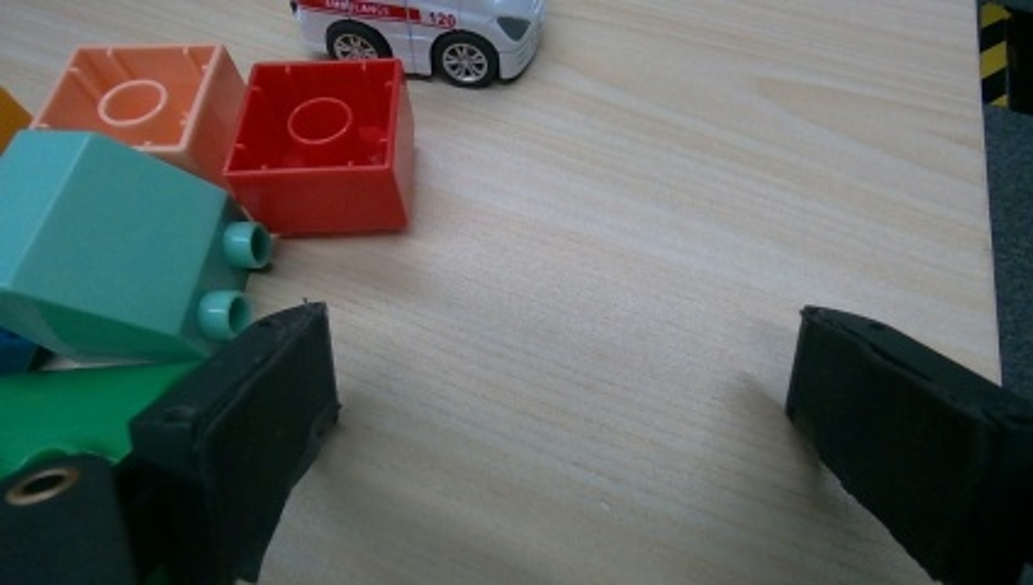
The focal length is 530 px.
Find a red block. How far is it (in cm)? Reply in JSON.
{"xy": [320, 157], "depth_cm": 10.4}
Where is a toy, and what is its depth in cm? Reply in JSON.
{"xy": [464, 40], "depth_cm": 13.0}
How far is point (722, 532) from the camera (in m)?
0.090
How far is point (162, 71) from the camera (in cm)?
11.3
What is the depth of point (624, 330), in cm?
10.8
